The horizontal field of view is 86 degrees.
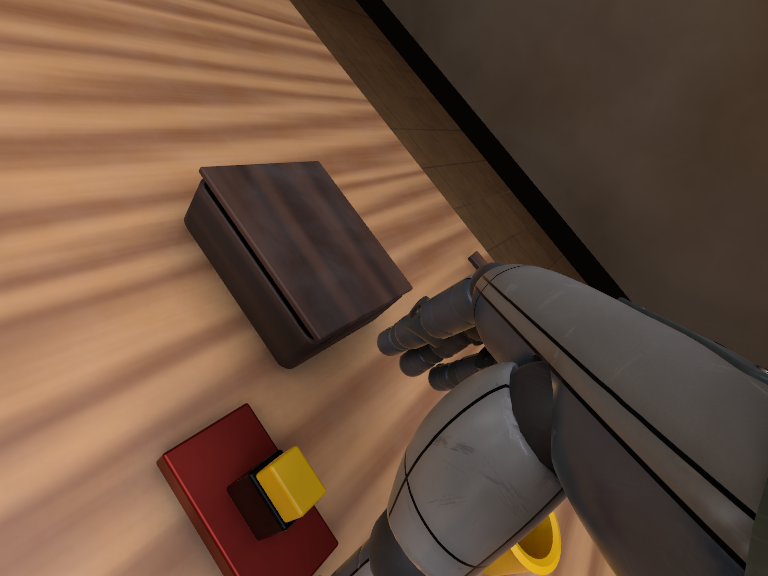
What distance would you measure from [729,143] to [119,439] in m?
3.95

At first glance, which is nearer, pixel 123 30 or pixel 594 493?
pixel 594 493

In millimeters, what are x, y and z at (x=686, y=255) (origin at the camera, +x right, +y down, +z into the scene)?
(2414, -259, 3288)

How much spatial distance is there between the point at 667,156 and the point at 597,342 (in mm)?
3910

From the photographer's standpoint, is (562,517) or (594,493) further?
(562,517)

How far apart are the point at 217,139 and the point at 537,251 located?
109.29 inches

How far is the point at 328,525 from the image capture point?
28.5cm

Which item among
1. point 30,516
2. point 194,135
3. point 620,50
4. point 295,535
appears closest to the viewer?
point 30,516

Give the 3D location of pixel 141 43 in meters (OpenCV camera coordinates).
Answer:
(-0.260, -0.262, 0.441)

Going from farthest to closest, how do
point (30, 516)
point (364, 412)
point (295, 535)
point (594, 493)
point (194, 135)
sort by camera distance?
1. point (194, 135)
2. point (364, 412)
3. point (295, 535)
4. point (30, 516)
5. point (594, 493)

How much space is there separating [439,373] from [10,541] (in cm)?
21.8

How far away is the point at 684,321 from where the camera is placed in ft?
11.24

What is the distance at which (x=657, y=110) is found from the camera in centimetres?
313.1

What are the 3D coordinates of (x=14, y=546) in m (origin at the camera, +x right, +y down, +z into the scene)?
(-0.174, 0.122, 0.194)

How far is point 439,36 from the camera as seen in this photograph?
3.88 meters

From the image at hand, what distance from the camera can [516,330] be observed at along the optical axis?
93mm

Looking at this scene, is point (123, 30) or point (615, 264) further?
point (615, 264)

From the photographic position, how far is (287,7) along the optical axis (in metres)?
0.72

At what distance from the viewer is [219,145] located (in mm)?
428

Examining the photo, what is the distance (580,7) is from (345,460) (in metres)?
4.03

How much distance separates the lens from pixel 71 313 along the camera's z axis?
261mm

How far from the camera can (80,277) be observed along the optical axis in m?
0.28

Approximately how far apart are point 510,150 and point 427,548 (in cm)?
412.8
